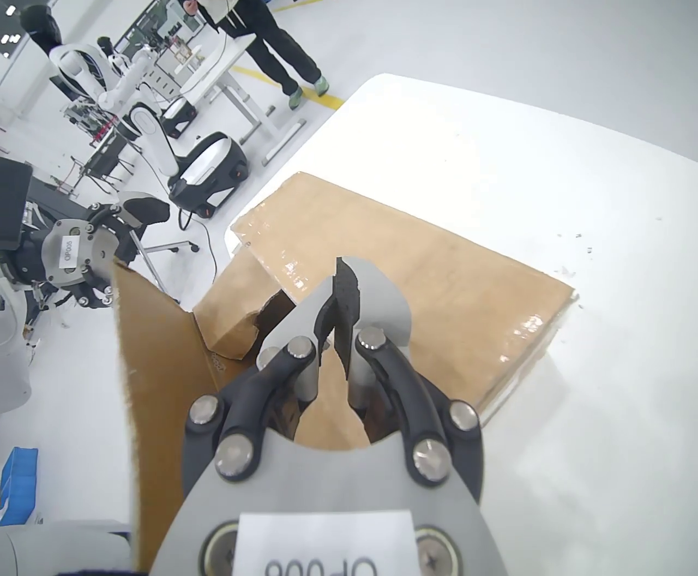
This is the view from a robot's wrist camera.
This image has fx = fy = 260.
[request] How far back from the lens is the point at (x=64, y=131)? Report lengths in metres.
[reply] I'd say 4.14m.
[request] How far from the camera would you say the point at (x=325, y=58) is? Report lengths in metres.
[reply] Its depth is about 2.26m.
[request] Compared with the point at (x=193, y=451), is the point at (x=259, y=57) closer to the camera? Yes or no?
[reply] No.
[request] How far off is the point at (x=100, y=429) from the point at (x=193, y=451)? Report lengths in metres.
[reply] Around 2.51m, point to point.
